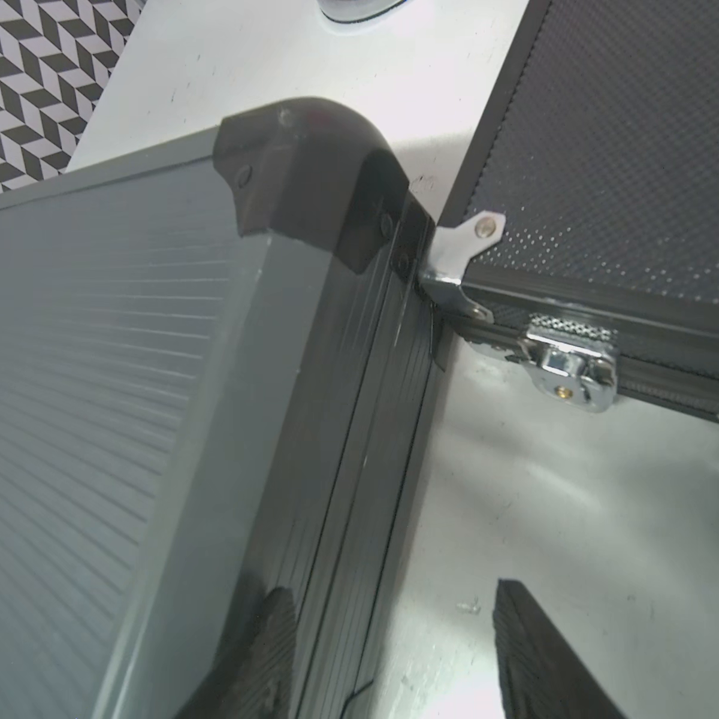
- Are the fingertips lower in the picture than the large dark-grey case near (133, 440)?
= yes
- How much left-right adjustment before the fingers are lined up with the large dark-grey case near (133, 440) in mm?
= left: 61
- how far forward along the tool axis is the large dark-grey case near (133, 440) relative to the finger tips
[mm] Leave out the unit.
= 23
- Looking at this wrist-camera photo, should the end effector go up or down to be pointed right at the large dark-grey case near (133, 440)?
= up
